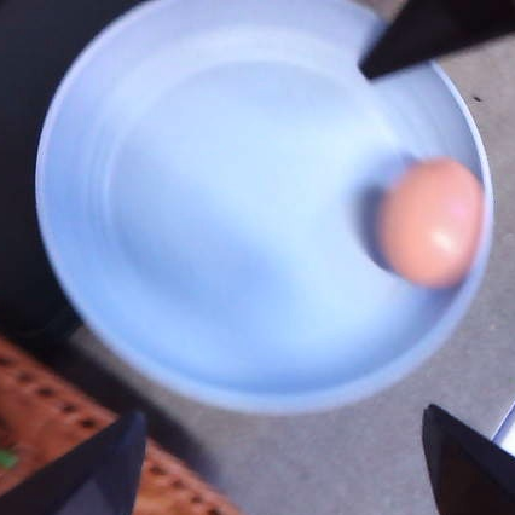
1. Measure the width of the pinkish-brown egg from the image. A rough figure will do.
That'd be about 4 cm.
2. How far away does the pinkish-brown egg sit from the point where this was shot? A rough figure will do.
23 cm from the camera.
